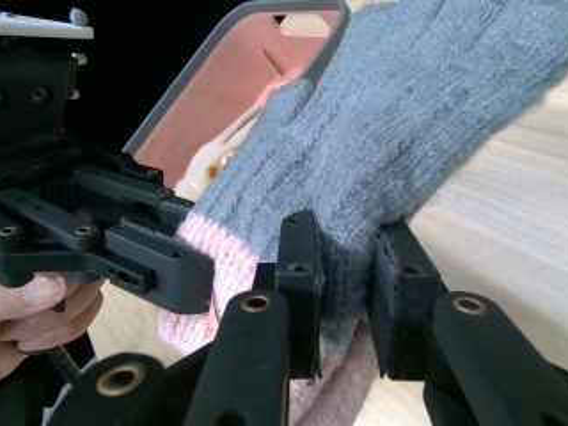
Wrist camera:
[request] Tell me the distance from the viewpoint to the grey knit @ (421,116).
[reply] approx. 3.6 inches
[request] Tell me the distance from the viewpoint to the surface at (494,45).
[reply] approx. 3.5 inches
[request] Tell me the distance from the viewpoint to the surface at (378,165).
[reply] approx. 3.7 inches
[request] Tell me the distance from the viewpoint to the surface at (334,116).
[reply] approx. 5.0 inches
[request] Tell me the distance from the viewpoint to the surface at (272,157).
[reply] approx. 5.6 inches
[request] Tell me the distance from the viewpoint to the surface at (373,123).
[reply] approx. 4.0 inches
